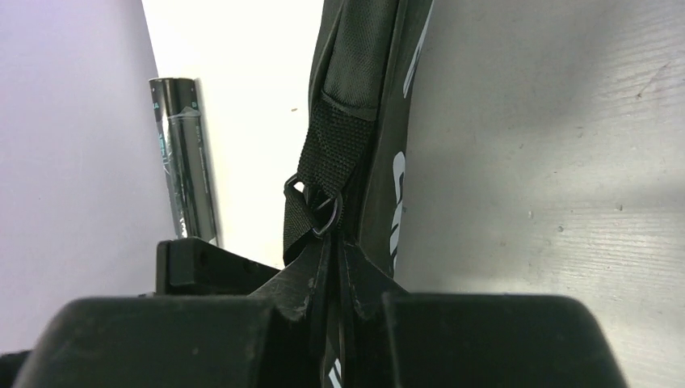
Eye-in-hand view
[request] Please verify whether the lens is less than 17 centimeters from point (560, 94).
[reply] No.
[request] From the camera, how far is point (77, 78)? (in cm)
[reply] I'd say 60.2 centimeters.
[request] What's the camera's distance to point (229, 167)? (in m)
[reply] 0.550 meters from the camera.
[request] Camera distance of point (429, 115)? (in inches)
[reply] About 11.7 inches from the camera.
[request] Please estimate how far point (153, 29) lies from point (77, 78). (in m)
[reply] Somewhere around 0.158 meters.
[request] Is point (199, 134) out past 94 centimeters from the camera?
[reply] No.
